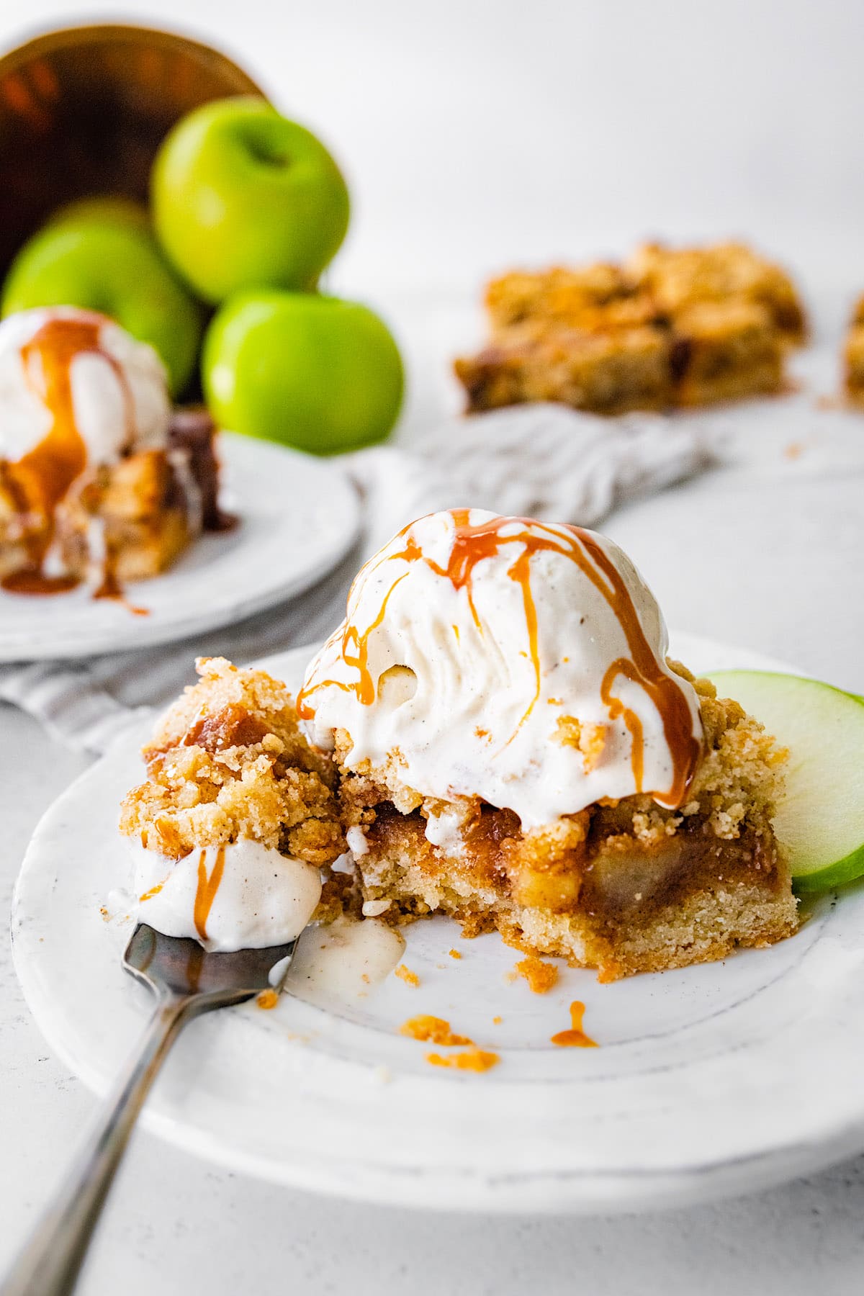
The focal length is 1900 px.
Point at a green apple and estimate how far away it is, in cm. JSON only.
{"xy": [246, 201], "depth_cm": 61.5}
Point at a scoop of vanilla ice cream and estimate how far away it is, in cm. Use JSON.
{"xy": [504, 669], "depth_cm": 31.7}
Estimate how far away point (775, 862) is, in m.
0.319
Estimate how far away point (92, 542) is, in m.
0.475
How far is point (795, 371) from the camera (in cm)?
71.6
